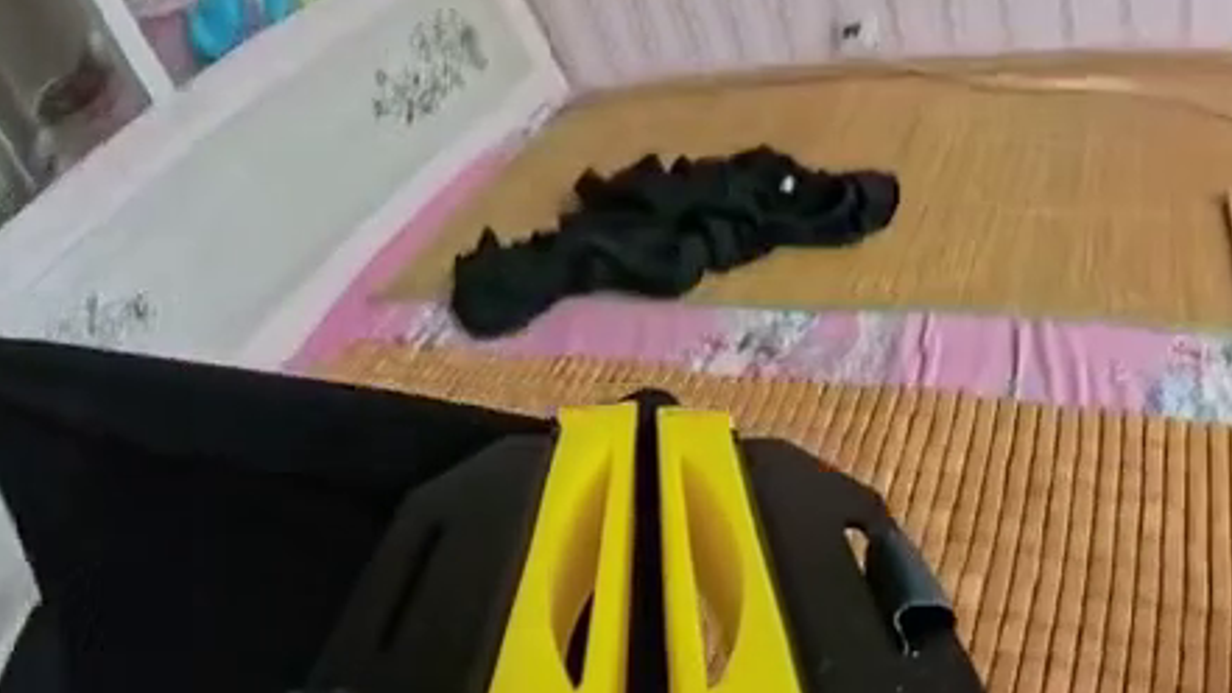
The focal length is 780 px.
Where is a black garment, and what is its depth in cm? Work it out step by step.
Location: (655, 230)
Endpoints: (449, 284), (867, 170)
Size in pixels = sqrt((867 - 449)^2 + (284 - 170)^2) = 433 px
Real size: about 82.6 cm
Depth = focal length * real size / size in pixels = 780 * 82.6 / 433 = 148.8 cm
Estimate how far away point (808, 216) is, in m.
1.33
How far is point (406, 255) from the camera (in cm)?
177.8
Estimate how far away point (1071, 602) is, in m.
0.73
